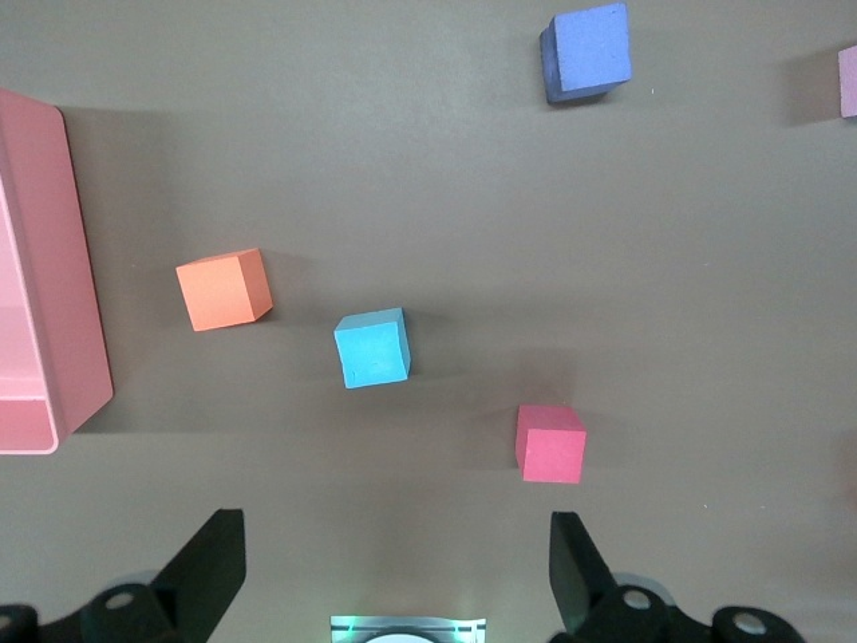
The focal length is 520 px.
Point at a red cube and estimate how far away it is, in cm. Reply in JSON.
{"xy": [553, 442], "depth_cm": 51.5}
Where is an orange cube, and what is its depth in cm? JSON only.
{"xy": [224, 287], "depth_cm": 47.3}
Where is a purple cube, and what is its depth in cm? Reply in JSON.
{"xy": [585, 52], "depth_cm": 42.3}
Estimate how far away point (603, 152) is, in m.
0.498
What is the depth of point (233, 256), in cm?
47.1
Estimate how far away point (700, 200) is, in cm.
51.0
